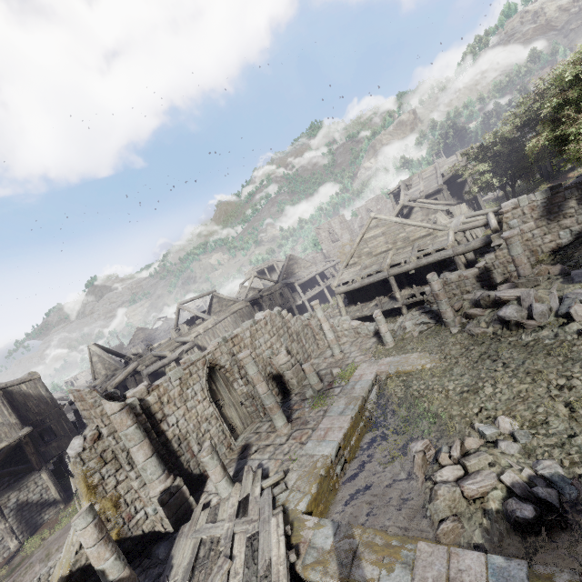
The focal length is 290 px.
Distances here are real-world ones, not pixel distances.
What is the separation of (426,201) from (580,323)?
84.1 feet

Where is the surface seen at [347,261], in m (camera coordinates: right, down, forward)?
(4.74, -2.46, 24.25)

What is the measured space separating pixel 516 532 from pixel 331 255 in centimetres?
5152

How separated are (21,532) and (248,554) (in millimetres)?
18753

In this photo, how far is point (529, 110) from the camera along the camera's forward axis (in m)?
21.1

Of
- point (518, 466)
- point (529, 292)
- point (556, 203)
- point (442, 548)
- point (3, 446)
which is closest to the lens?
point (442, 548)

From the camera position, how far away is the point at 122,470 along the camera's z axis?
1009cm

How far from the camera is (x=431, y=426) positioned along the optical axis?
31.7 ft

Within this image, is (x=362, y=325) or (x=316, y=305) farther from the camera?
(x=362, y=325)

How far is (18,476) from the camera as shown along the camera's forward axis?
17.4 metres

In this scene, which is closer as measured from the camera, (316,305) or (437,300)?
(437,300)

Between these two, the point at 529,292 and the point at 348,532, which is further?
the point at 529,292

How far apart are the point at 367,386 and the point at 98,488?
10.6m

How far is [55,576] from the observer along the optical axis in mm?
8445

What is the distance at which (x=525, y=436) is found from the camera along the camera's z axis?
759 cm

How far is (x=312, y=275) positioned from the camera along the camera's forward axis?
131 ft

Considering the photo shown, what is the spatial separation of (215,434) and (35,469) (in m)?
13.9

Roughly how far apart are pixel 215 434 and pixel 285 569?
7472 mm

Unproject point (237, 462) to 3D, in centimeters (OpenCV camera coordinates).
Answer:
(-228, 733, 1245)

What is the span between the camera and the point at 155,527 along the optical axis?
1037cm

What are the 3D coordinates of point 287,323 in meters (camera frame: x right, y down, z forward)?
(-0.21, 2.17, 19.56)

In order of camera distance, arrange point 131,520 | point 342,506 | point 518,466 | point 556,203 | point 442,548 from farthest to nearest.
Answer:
point 556,203 → point 131,520 → point 342,506 → point 518,466 → point 442,548

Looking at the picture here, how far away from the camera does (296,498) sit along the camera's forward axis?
8.62 meters
